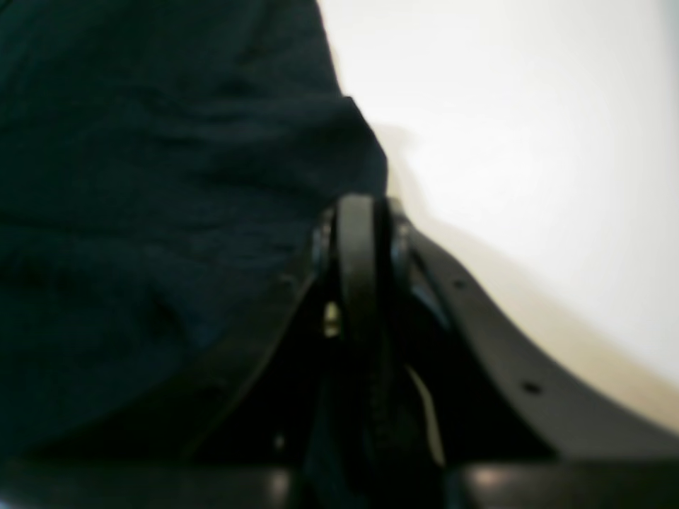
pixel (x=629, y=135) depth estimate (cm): 11.1
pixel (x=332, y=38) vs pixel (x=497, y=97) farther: pixel (x=332, y=38)
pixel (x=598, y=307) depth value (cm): 10.2
